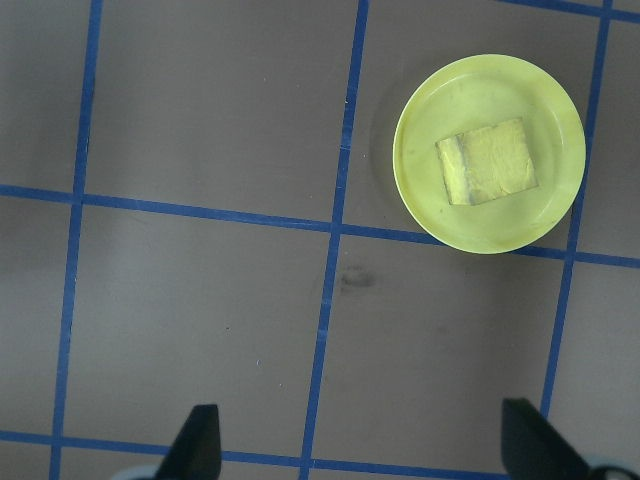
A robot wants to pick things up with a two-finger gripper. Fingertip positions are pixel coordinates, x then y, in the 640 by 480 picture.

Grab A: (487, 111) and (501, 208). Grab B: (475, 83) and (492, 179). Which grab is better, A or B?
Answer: A

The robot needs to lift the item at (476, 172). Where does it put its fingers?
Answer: [[473, 116], [490, 210]]

